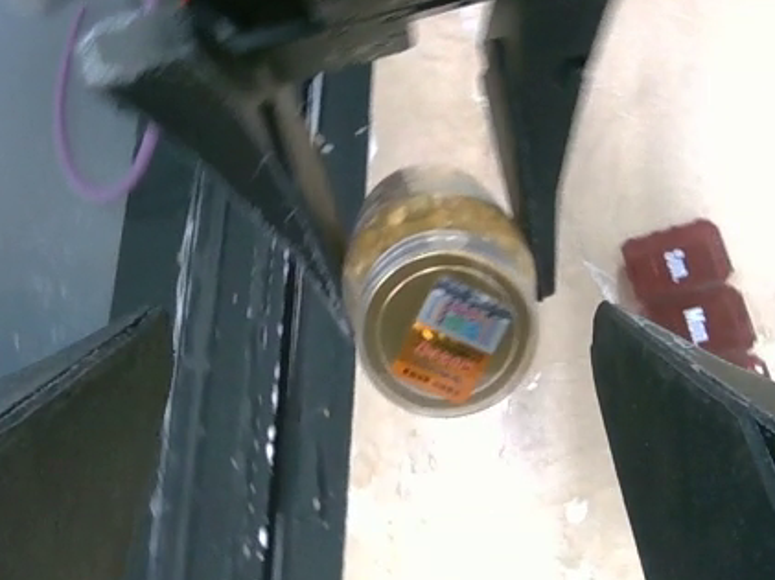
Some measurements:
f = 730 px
Right or left — which way should the gripper go to back away from the bottle at <439, 267>?
Left.

Is the offset between the lid at <448, 332> and the gripper's pointing line at most 4 centimetres?
Yes.

